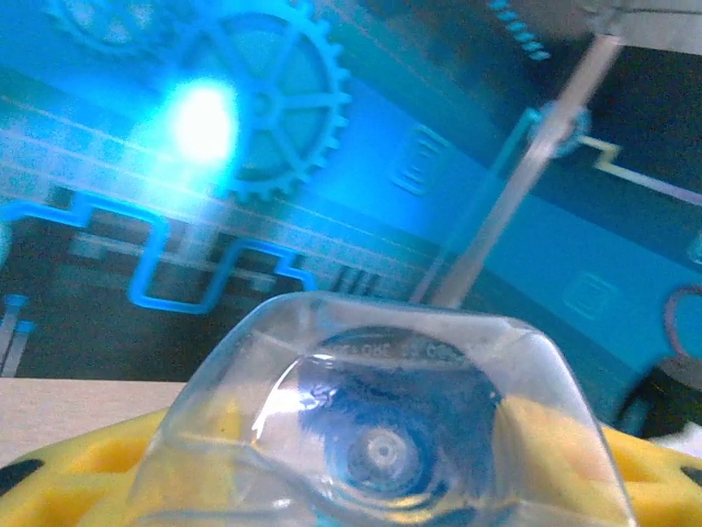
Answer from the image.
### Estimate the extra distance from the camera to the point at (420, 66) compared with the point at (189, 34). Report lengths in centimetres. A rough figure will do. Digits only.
19

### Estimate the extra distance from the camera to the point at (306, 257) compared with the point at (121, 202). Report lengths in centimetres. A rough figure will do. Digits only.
21

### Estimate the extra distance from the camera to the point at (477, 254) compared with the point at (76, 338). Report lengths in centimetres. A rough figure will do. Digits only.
37

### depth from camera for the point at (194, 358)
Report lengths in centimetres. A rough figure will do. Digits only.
75

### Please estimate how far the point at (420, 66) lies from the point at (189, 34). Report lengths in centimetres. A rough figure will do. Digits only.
37

